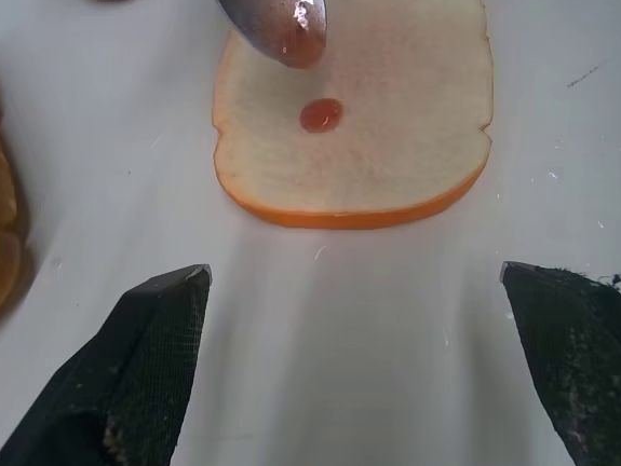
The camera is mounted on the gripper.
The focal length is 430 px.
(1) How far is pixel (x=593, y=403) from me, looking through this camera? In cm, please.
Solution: It's about 6.5 cm away.
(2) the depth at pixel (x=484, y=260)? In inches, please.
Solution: Around 5.4 in.
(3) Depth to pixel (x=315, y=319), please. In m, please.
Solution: Roughly 0.140 m from the viewpoint.
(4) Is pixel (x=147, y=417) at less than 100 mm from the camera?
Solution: yes
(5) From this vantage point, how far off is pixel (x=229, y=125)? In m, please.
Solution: 0.163 m from the camera.
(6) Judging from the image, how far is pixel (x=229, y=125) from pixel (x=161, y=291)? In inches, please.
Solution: My estimate is 3.9 in.
